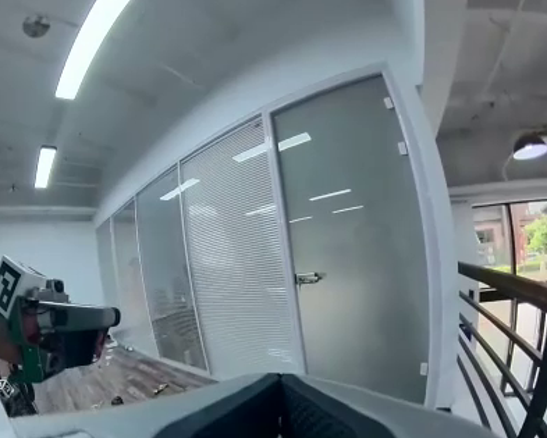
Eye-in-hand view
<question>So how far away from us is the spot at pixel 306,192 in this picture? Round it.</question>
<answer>That's 1.4 metres.</answer>
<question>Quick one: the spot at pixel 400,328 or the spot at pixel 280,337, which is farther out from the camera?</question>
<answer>The spot at pixel 280,337 lies farther out.</answer>
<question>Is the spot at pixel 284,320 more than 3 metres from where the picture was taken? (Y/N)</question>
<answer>N</answer>
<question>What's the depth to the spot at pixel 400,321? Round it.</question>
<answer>The camera is 1.0 metres from the spot at pixel 400,321.</answer>
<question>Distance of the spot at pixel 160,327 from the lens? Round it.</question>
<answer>Close to 2.2 metres.</answer>
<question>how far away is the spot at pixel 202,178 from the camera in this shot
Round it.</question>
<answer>About 1.9 metres.</answer>
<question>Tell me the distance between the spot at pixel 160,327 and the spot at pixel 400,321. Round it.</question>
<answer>Straight line: 2.6 metres.</answer>
